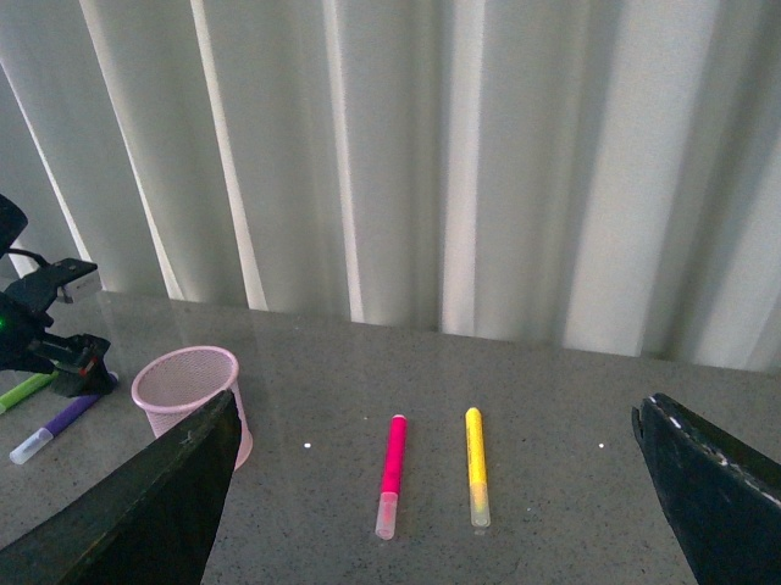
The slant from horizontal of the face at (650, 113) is 88°.
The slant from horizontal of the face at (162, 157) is 87°.
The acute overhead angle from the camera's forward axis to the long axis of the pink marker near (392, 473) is 7°.
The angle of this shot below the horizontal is 28°.
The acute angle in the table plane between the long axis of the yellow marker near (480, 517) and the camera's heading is 6°.
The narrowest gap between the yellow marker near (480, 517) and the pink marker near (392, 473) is 6.0 cm.
